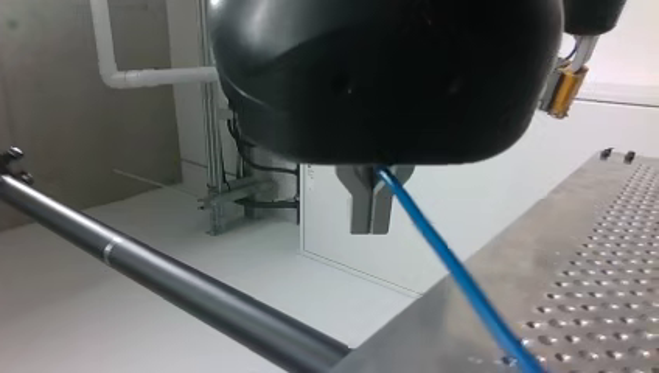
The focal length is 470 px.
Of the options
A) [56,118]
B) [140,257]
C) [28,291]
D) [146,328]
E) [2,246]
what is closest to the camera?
[140,257]

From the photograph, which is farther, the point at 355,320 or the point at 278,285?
the point at 278,285

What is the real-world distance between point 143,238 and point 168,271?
1.695 meters

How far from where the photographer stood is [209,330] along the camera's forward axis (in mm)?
1360

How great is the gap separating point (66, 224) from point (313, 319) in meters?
1.046

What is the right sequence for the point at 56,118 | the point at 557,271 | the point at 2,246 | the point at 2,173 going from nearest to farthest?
the point at 557,271
the point at 2,173
the point at 2,246
the point at 56,118

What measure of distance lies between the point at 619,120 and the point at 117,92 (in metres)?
2.059

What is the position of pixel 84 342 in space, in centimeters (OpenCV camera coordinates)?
(-68.5, 38.7, 129.8)

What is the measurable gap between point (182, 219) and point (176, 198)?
0.315 metres

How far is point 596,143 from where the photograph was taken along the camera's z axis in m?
1.107

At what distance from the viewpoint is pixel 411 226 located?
148.5cm

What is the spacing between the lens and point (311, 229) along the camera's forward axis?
5.773 ft

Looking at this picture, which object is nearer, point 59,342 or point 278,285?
point 59,342

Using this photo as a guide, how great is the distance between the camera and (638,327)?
263 millimetres

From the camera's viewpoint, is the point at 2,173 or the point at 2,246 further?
the point at 2,246

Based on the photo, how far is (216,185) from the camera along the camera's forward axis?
6.418ft

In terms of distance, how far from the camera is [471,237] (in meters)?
1.369

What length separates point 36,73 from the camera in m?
1.956

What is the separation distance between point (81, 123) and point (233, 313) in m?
2.166

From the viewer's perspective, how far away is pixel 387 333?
9.81 inches

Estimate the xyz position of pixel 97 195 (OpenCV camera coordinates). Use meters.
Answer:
(-1.140, -0.030, 2.275)

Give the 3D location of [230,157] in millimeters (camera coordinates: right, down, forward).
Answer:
(-456, -191, 2066)

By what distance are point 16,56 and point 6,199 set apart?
174.5 cm
